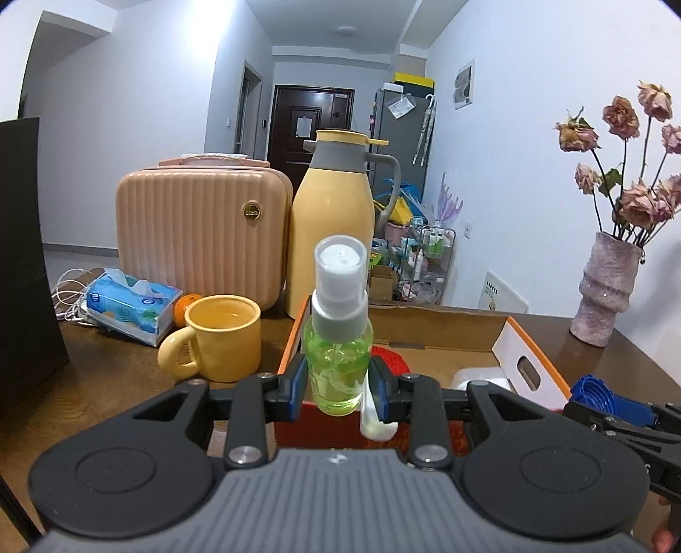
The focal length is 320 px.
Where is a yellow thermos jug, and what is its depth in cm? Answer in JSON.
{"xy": [332, 202], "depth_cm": 45.9}
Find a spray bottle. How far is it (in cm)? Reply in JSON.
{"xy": [339, 333], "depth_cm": 11.0}
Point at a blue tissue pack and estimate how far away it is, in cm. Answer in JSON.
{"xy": [135, 308], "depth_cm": 37.4}
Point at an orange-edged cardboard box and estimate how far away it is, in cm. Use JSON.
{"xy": [438, 342], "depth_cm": 48.0}
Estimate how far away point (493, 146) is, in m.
1.504
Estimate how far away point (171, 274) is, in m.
0.476
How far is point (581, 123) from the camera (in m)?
0.328
